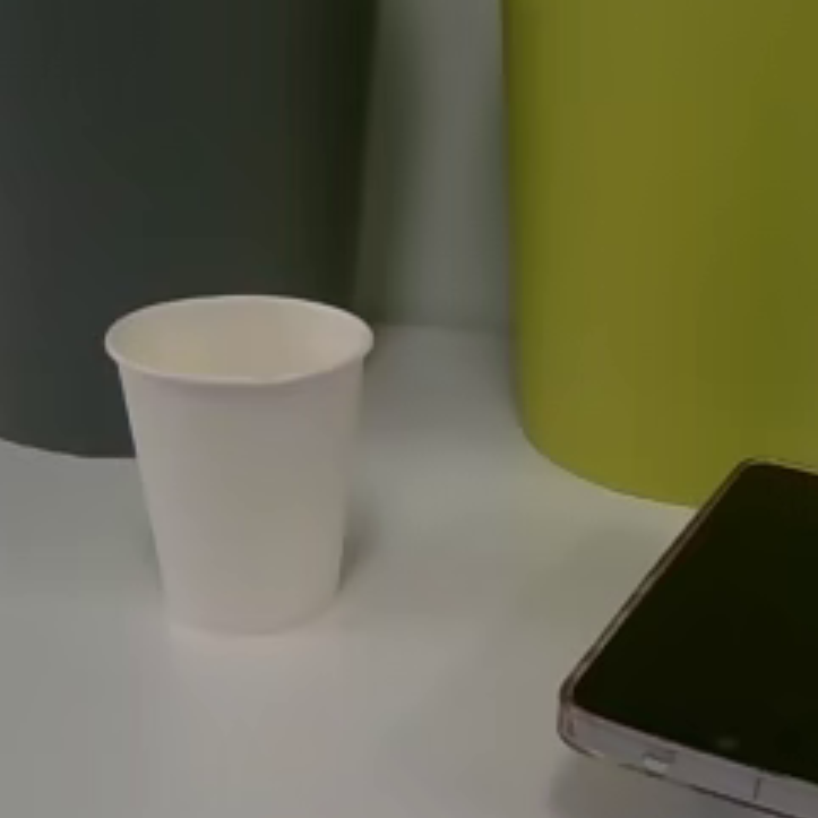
### Does the small white paper cup surpass 1.5 inches in width?
yep

### What is the longest dimension of the small white paper cup, in inches? Digits only.
3.9

### Please estimate how far the gray bin at (100, 79) lies from the light green bin at (768, 117). (in inches) Digits only.
8.2

